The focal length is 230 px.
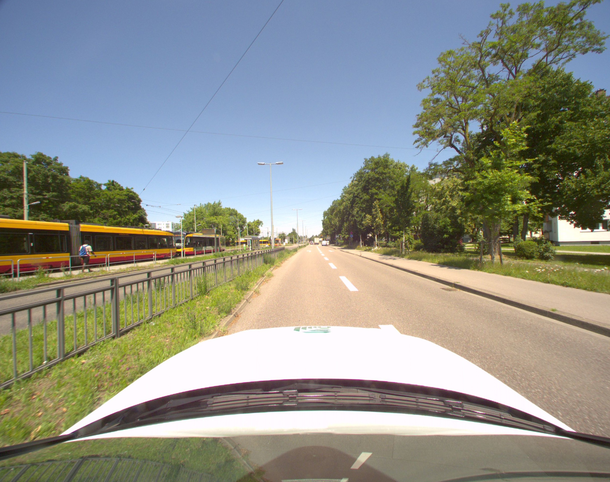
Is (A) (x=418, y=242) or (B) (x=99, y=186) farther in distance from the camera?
(B) (x=99, y=186)

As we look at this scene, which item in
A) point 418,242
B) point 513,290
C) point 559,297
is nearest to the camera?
point 559,297

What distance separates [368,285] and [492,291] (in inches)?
132

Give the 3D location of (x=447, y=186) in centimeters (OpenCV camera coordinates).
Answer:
(1869, -709, 3093)

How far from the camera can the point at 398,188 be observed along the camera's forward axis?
63.9 ft

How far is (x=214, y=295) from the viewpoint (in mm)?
5937

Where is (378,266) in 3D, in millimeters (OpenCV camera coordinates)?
(4209, 1577, 13816)

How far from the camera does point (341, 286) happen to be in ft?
25.4

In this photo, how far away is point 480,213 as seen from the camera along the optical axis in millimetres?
10532

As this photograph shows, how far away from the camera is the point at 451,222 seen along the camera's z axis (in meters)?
21.2

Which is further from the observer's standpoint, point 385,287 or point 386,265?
point 386,265

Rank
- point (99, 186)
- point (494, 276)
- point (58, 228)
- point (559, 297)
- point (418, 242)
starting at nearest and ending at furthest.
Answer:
point (559, 297)
point (494, 276)
point (58, 228)
point (418, 242)
point (99, 186)

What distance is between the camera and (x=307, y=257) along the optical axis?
2213 centimetres

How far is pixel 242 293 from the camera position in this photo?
19.8 ft

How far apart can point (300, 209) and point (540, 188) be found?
38.5 metres

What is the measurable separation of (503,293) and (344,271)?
6.63 metres

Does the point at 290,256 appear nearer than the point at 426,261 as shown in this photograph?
No

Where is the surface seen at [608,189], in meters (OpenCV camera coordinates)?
(14.89, -2.49, 11.36)

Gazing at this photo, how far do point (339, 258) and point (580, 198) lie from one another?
16.1 metres

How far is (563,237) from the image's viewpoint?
86.0ft

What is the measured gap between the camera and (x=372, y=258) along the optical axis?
1863cm

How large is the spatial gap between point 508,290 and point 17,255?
23.5 m

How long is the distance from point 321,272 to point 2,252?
18467 mm
